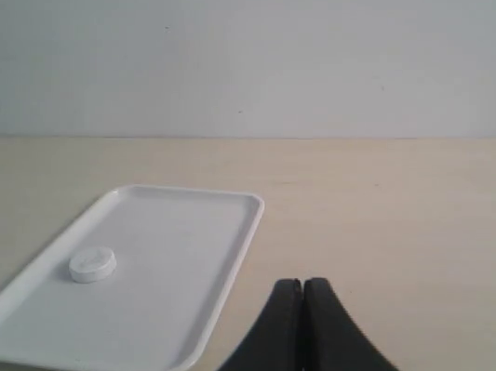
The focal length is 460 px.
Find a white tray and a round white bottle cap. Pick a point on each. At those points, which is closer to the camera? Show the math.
White tray: pixel (137, 324), depth ≈ 37.9 cm
Round white bottle cap: pixel (91, 264), depth ≈ 42.8 cm
Comparison: 37.9 < 42.8
Closer: white tray
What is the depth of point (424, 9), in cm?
59.5
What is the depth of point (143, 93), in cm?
68.1
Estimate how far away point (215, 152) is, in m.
0.67
